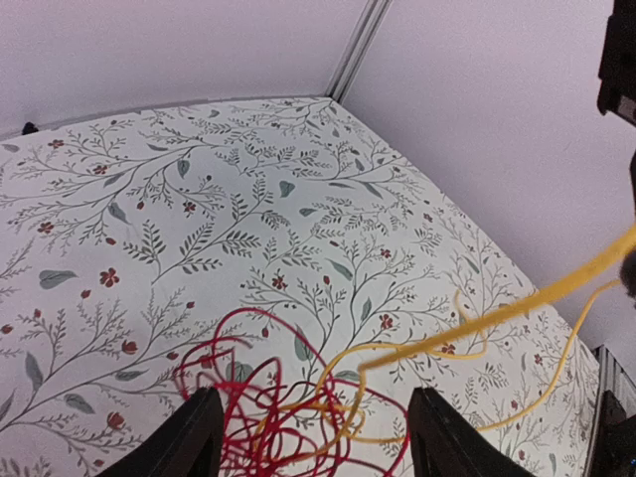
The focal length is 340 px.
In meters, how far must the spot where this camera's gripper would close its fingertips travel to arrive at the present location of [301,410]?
0.146

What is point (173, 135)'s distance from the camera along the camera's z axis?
0.373 meters

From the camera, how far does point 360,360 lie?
0.874 feet

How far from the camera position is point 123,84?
0.370 meters

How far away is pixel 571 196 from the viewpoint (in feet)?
1.412

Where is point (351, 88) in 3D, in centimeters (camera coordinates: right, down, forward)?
(7.6, -30.3, 66.3)

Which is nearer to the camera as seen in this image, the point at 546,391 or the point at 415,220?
the point at 546,391

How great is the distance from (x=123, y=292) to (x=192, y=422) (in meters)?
0.192

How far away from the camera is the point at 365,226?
1.283ft

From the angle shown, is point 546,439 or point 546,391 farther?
point 546,391

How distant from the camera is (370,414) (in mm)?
234

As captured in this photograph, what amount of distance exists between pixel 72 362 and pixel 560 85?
2.170ft

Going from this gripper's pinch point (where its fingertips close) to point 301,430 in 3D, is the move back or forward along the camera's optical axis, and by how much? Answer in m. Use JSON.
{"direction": "forward", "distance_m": 0.115}

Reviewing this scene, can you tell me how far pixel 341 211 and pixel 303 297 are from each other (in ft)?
0.449

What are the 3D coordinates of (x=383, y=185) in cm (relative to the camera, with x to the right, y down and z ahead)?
(9.7, -6.9, 47.2)

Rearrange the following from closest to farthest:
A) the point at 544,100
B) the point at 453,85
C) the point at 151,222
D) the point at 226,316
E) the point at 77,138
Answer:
the point at 226,316 < the point at 151,222 < the point at 77,138 < the point at 544,100 < the point at 453,85

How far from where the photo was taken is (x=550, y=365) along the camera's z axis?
34.9 cm

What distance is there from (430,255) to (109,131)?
16.38 inches

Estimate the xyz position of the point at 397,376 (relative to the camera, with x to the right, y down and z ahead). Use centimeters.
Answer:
(7.0, 12.2, 26.7)

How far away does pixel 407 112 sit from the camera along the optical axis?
23.40 inches

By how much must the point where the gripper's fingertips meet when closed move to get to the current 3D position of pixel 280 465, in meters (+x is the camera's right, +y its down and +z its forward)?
(-0.023, 0.100, 0.093)

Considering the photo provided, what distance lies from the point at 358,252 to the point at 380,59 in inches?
17.44

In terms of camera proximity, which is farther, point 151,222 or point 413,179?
point 413,179

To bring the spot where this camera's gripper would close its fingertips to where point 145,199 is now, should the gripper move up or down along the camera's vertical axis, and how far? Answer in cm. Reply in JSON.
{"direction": "up", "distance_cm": 8.5}

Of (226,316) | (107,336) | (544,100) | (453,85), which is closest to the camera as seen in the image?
(107,336)

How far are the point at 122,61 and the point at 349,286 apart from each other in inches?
15.22

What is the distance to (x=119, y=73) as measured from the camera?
13.92 inches
